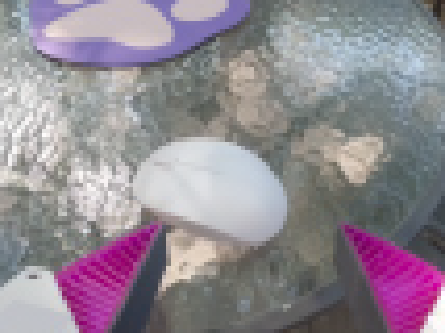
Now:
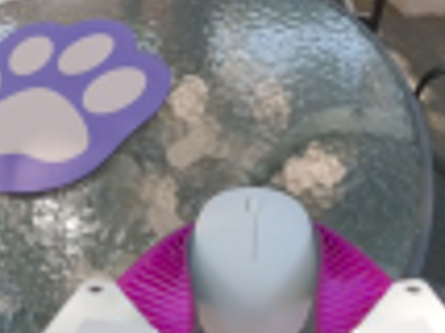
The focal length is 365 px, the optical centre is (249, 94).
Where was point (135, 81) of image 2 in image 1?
[218, 3]
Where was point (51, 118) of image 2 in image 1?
[141, 19]
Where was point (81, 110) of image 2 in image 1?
[168, 16]
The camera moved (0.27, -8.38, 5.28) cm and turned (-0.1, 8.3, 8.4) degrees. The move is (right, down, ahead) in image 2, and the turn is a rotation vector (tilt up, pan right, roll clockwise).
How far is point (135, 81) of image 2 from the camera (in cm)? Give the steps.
In image 1: (218, 3)
Lens distortion: too large to triangulate
Depth by eye ≈ 35.8 cm
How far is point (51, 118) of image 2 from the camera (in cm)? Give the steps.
In image 1: (141, 19)
Lens distortion: too large to triangulate
Depth by eye ≈ 30.8 cm
